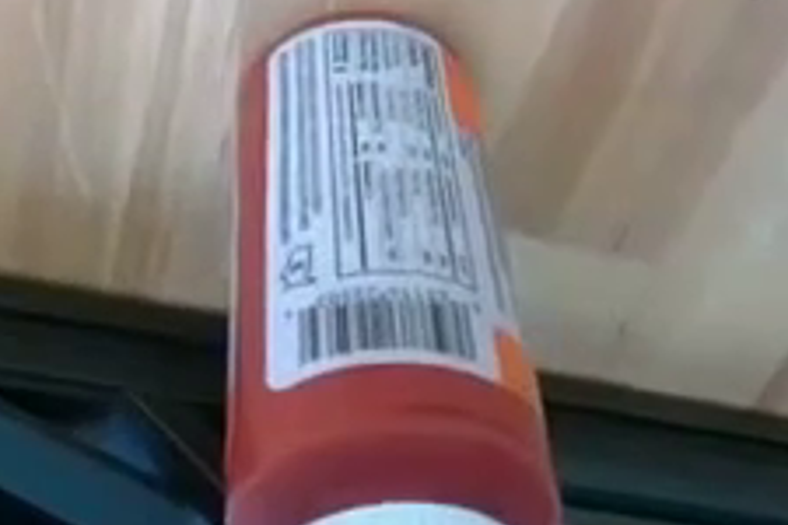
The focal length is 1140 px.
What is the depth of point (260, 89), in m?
0.151
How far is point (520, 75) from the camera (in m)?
0.161
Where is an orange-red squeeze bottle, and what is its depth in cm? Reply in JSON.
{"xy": [372, 414], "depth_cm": 10.3}
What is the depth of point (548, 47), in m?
0.158
